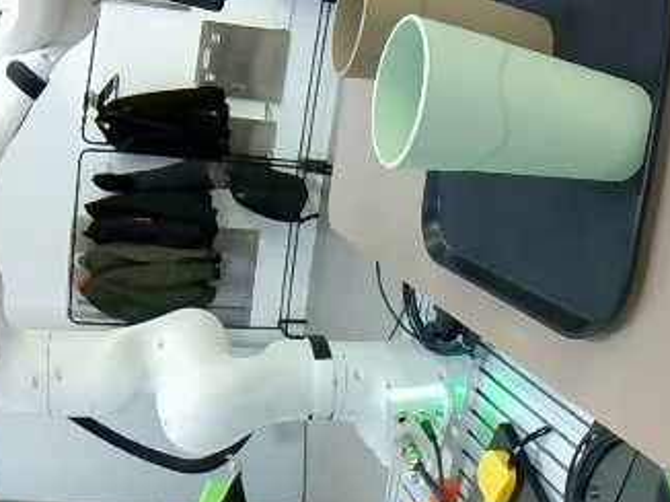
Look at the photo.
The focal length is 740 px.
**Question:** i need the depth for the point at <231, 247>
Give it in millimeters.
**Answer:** 4423 mm

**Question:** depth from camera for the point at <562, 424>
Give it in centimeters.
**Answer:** 74.7 cm

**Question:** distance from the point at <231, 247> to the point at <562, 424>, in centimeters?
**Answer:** 378.0 cm

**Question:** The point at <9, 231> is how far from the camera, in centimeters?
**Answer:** 412.8 cm

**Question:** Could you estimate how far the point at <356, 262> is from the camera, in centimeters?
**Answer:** 377.1 cm

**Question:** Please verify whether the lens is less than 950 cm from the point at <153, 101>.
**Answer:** yes

